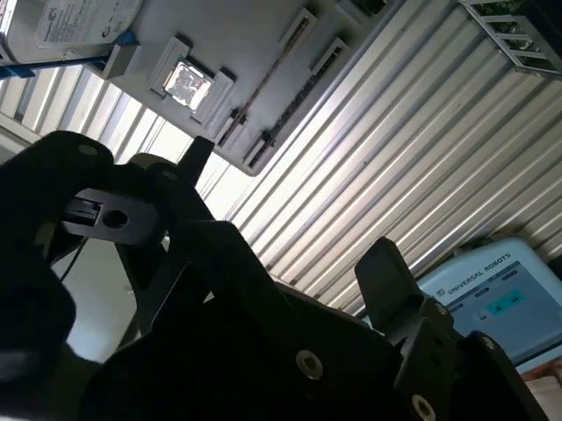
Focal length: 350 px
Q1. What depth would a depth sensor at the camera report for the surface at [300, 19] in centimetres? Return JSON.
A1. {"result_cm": 28.0}

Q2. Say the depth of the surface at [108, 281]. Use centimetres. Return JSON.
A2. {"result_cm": 49.4}

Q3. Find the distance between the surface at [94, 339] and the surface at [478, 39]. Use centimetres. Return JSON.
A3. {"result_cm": 63.4}

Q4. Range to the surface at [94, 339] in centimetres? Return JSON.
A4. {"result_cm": 54.0}

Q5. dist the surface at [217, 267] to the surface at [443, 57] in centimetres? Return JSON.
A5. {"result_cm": 32.7}

